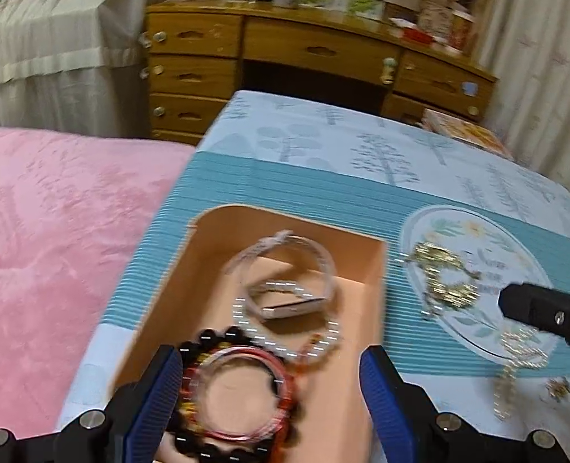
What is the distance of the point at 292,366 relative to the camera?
0.207 meters

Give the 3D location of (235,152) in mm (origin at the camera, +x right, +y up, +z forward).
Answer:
(-55, 91, 388)

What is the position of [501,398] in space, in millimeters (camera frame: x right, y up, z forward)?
(170, -122, 206)

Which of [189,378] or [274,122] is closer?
[189,378]

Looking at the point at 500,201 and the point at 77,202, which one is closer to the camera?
the point at 500,201

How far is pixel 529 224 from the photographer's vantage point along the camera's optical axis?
1.290 feet

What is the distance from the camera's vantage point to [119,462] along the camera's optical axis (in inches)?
2.25

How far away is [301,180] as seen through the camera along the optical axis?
364 mm

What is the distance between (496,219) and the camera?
1.258 feet

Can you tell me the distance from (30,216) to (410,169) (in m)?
0.557

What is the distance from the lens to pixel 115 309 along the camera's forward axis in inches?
8.70

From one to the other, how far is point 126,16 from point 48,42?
1.000 ft

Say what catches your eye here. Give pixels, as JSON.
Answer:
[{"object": "pink tray", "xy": [373, 277]}]

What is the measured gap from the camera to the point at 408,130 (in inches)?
20.46

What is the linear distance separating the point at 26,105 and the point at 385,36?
4.393ft

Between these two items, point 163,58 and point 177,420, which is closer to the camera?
point 177,420

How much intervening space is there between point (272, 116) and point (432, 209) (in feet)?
0.821

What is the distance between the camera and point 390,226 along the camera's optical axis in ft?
1.086
